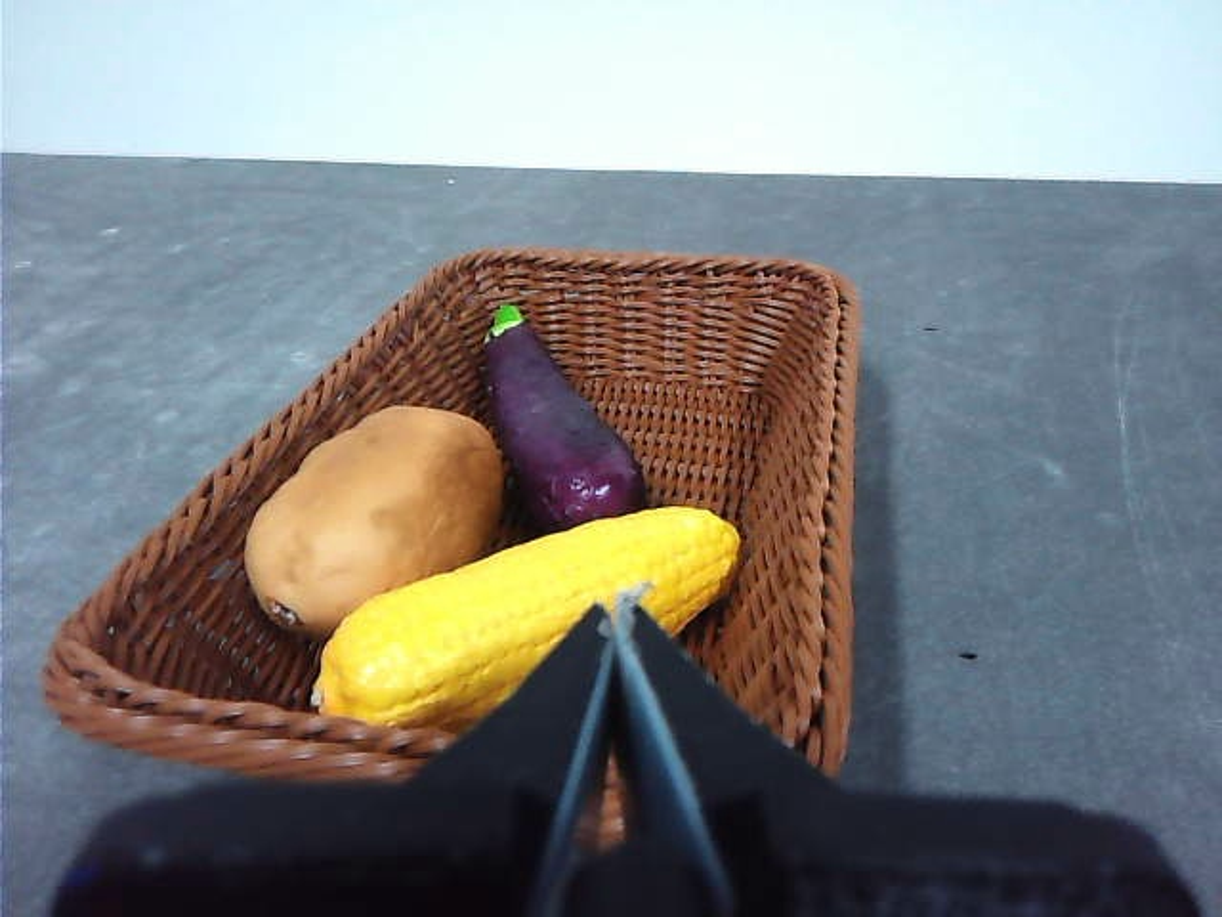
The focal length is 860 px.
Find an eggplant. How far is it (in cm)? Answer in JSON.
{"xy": [556, 440], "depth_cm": 29.3}
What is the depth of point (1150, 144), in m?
0.634
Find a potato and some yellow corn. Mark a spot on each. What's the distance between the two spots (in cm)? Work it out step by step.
Potato: pixel (377, 512), depth ≈ 24.4 cm
Yellow corn: pixel (518, 612), depth ≈ 22.9 cm
Gap across the image ≈ 4.9 cm
Depth gap = 24.4 - 22.9 = 1.5 cm
Total distance = √(gap across the image² + depth gap²) = √(4.9² + 1.5²) = 5.1 cm
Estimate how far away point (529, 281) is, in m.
0.407
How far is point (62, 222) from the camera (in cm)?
65.5
